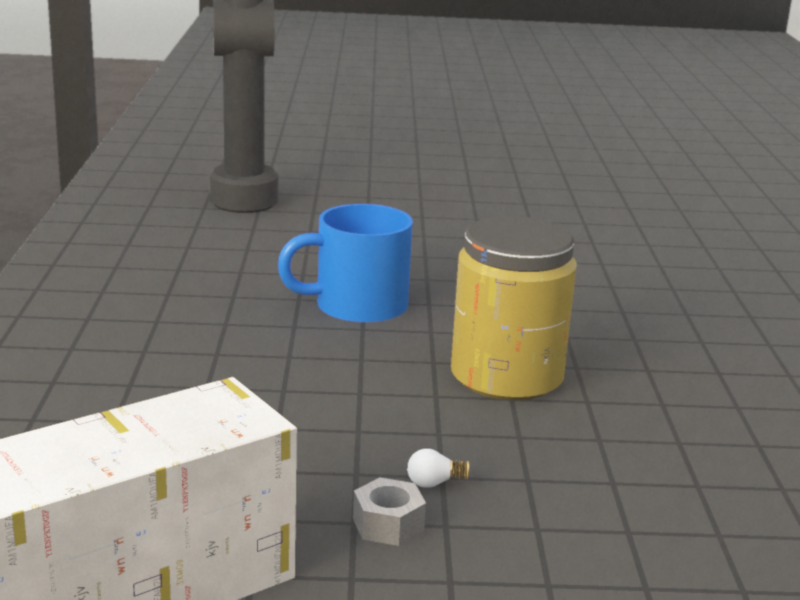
> How far away from the viewer does the bulb @ (434, 468) sit in cm? Leave out the unit.
77.0
> Give me the depth of the mug @ (357, 262). I need it in cm. Leave out the unit.
99.1
> Which one is closer up, point (669, 378) or the nut @ (389, 511)?
nut @ (389, 511)
> Measure how far the nut @ (389, 511) and the mug @ (357, 262) are from each other. I need it in cm. Leave out the unit.
31.5
> Kindly provide the distance between the jar @ (513, 307) and the bulb @ (434, 468). I need it in cm. Leave out the unit.
14.8
> Which would the camera see as farther away: the jar @ (513, 307) or point (674, 72)?
point (674, 72)
> Answer this for the image: point (273, 146) closer to the camera than point (337, 438)? Return a boolean.
false
> Which one is more in the foreground, point (91, 514) or point (420, 502)?
point (91, 514)
